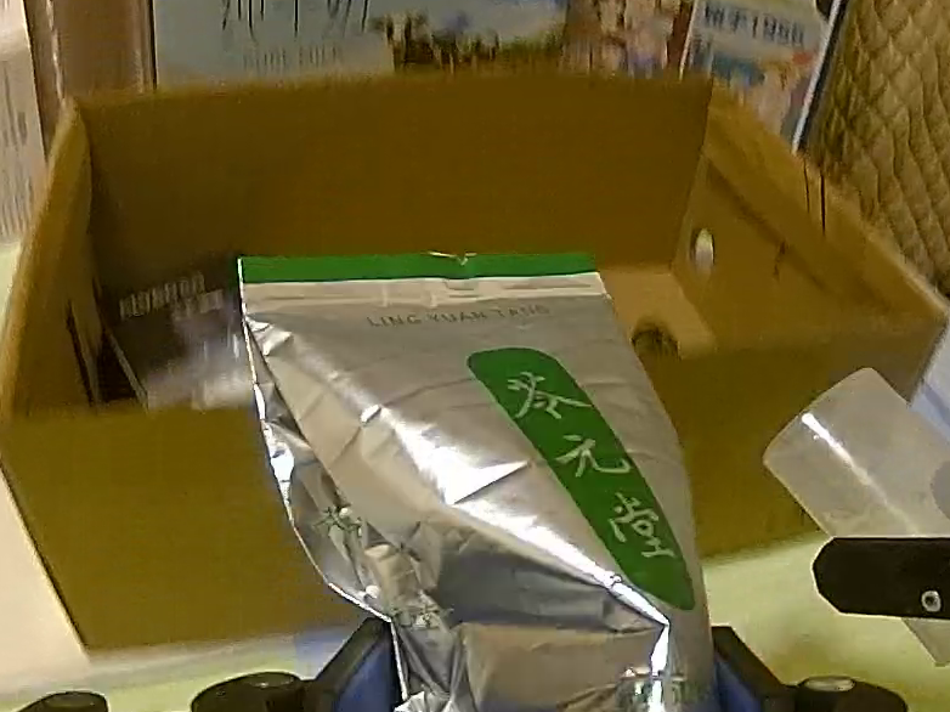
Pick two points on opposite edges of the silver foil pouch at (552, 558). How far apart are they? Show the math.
Actual size ≈ 5.8 cm
Edges: (335, 591), (693, 538)
Size in pixels = sqrt((693 - 335)^2 + (591 - 538)^2) = 362 px
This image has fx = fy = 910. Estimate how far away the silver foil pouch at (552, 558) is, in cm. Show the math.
Depth = focal length * actual size / size in pixels = 910 * 5.8 / 362 = 14.6 cm
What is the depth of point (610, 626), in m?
0.130
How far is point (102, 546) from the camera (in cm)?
26.4
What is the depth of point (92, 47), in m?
1.233
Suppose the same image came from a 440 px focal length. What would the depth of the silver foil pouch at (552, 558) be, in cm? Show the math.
Depth = focal length * actual size / size in pixels = 440 * 5.8 / 362 = 7.0 cm
